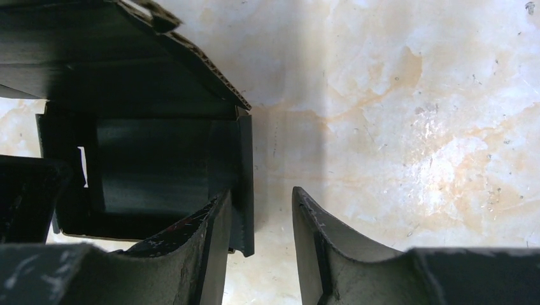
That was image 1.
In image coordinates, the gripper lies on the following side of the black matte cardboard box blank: right.
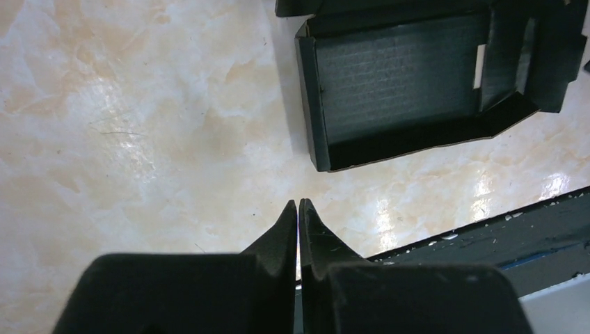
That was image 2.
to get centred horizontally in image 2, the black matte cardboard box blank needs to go left.
